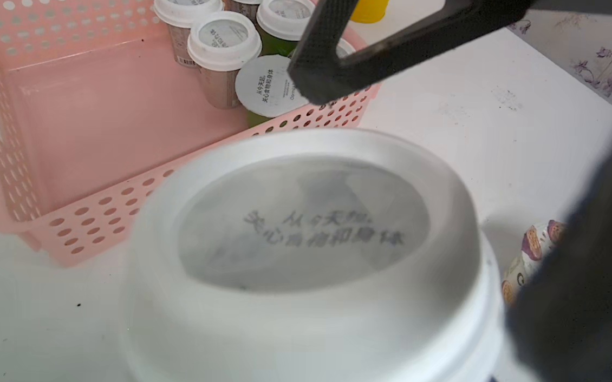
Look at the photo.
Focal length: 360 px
Q: How far apart, point to point, are the surface at (545, 95) and the surface at (26, 89)? [cm] Number only.
A: 66.5
Q: Who is nearer to the camera, the surface at (454, 149) or the surface at (545, 95)?
A: surface at (454, 149)
Q: Find which of the surface at (26, 89) and the surface at (562, 105) lies farther from the camera.
A: surface at (562, 105)
Q: depth from camera for the surface at (211, 124)
[cm] Number only.
A: 39.3
